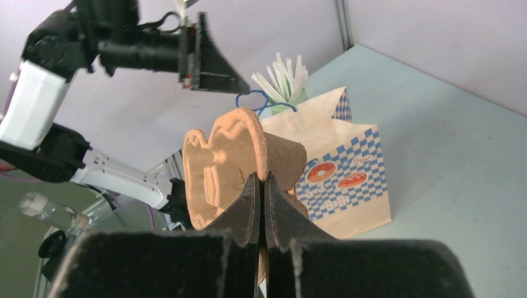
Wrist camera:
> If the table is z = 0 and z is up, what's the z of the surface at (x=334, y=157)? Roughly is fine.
10 in
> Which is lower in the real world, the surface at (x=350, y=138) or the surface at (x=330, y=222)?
the surface at (x=330, y=222)
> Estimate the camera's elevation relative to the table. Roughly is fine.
23 in
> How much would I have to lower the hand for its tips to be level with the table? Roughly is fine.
18 in
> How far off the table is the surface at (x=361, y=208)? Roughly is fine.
3 in
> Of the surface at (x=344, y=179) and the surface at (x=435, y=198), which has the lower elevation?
the surface at (x=435, y=198)
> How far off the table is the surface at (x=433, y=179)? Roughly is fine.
0 in
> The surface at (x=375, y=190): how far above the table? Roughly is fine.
5 in
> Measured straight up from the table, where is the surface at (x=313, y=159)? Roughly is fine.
11 in
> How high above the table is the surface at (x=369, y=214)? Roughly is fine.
2 in
